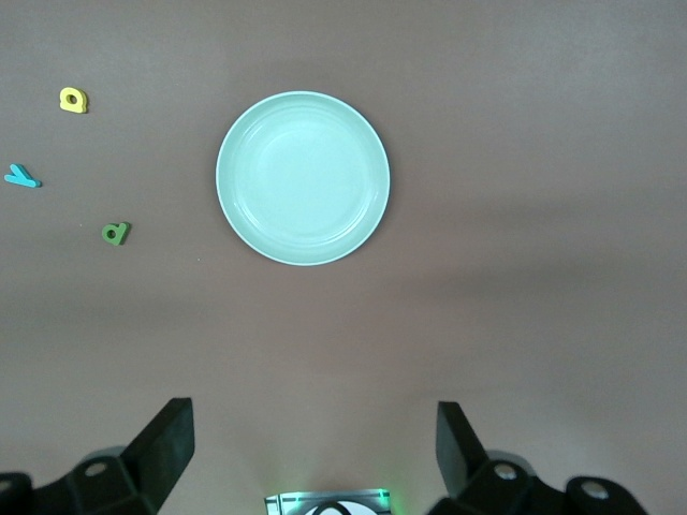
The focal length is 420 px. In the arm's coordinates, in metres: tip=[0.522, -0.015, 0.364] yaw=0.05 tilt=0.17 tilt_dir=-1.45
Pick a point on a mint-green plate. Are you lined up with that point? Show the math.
Mint-green plate: at (304, 165)
Where the gripper would land: (330, 224)
Gap right in the image ≈ -0.028 m
Gap up in the image ≈ 0.072 m
Image right, in the arm's axes = (cos(yaw), sin(yaw)) = (cos(0.05), sin(0.05)) = (0.999, 0.050)
Image up, in the arm's axes = (-sin(yaw), cos(yaw)) = (-0.050, 0.999)
Move = gap right · image right + gap up · image up = -0.028 · (0.999, 0.050) + 0.072 · (-0.050, 0.999) = (-0.032, 0.071) m
Goal = tip + move = (0.522, -0.015) + (-0.032, 0.071) = (0.490, 0.056) m
Distance to move = √((-0.032)² + 0.071²) = 0.078 m
Lined up (within 0.02 m)? 0.078 ≥ 0.02, so no
